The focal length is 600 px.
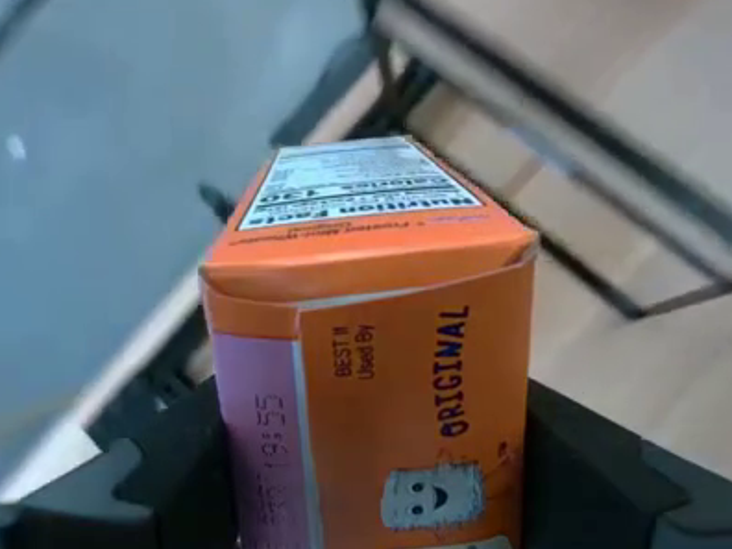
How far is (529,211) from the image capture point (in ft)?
1.34

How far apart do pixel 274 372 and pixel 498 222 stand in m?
0.03

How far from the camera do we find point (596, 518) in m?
0.07

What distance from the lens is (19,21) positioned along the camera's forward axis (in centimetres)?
151.4

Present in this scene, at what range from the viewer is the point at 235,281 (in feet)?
0.22

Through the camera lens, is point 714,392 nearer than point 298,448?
No

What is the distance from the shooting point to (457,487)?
0.250 ft

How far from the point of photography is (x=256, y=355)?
0.231 ft

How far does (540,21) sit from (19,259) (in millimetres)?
1393

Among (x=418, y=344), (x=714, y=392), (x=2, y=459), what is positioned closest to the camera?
(x=418, y=344)

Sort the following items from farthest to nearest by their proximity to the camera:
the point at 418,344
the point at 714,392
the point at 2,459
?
the point at 2,459
the point at 714,392
the point at 418,344

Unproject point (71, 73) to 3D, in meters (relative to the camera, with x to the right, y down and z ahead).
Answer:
(-0.748, -0.511, 1.468)

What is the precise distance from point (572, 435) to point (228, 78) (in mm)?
1460

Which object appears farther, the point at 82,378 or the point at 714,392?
the point at 82,378

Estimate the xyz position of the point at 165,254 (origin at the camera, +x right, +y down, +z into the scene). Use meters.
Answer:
(-0.469, -0.047, 1.365)

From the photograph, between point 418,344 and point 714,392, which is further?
point 714,392

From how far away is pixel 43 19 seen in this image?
59.19 inches

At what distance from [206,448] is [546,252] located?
1.190ft

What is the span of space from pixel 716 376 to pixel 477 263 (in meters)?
0.37

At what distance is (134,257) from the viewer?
54.04 inches

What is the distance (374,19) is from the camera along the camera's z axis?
0.29 m

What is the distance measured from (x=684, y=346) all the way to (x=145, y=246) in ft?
4.03

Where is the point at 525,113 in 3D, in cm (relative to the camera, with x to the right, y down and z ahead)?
(7.0, -7.1, 27.2)
